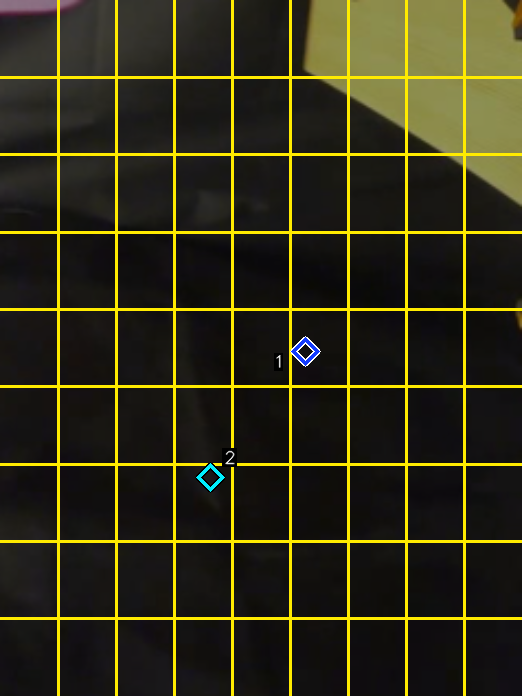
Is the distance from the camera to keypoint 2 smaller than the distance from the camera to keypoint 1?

yes

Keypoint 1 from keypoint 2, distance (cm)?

17.9

